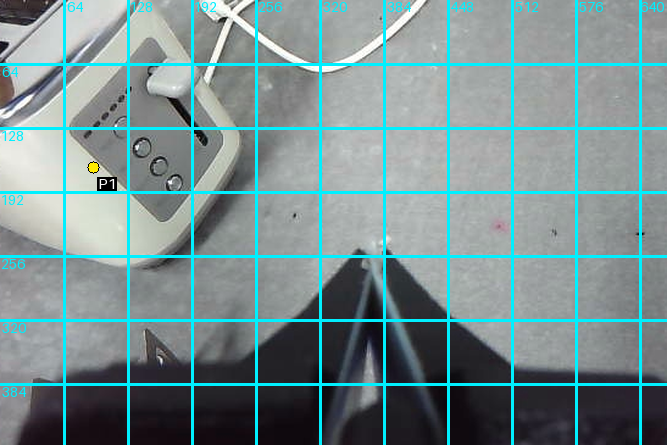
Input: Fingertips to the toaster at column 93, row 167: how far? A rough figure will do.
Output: 27 cm
